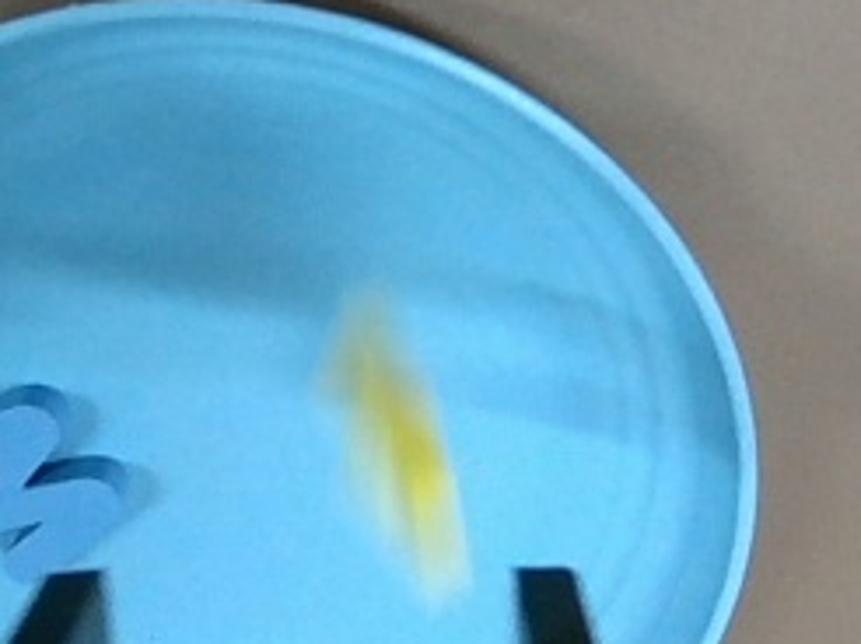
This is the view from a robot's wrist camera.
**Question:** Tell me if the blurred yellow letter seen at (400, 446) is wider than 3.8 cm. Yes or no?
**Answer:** No.

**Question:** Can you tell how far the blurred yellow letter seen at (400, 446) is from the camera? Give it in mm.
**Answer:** 265 mm.

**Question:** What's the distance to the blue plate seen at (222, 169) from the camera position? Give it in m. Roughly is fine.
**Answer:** 0.24 m.

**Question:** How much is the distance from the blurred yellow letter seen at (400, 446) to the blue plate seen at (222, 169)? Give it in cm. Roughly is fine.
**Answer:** 7 cm.

